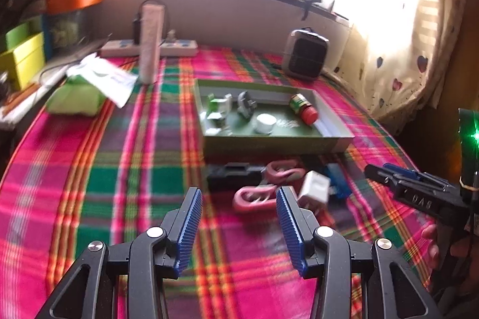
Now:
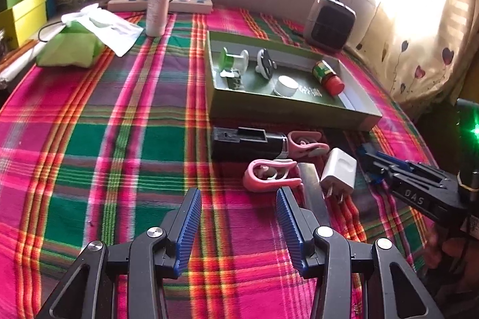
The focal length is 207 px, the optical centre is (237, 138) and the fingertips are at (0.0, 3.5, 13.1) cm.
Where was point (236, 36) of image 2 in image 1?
[219, 80]
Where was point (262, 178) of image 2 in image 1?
[249, 200]
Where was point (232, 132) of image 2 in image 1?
[221, 168]
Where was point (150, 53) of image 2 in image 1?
[146, 101]
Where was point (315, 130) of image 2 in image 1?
[292, 158]
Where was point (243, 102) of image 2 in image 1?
[229, 143]
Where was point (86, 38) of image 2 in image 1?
[89, 90]
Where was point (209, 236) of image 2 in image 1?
[209, 249]
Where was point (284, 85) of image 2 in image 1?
[263, 123]
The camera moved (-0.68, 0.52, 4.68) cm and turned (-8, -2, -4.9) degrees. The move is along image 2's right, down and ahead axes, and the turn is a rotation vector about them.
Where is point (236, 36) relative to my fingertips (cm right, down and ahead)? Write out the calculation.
In image 1: (219, 80)
Lens distortion: too large to triangulate
Depth: about 27.8 cm
Right of the camera: about -0.2 cm
Down from the camera: about -15.1 cm
Offset = (right, down, depth) - fingertips = (-0.2, -15.1, 27.8) - (0.0, 3.5, 13.1) = (-0.2, -18.6, 14.7) cm
Between the fingers? no
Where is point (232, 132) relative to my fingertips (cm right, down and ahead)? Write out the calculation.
In image 1: (221, 168)
Lens distortion: small
With the camera's turn undone = (221, 168) rotated by (8, 2, 4.9) degrees = (227, 138)
Parallax in y = 138 - 132 = 6 px, too small to triangulate
Depth: about 17.2 cm
Right of the camera = (x - centre x) * depth / focal length = (232 - 237) * 17.2 / 207 = -0.4 cm
Down from the camera = (y - centre y) * depth / focal length = (132 - 138) * 17.2 / 207 = -0.5 cm
Offset = (right, down, depth) - fingertips = (-0.4, -0.5, 17.2) - (0.0, 3.5, 13.1) = (-0.4, -4.0, 4.1) cm
Between the fingers? no
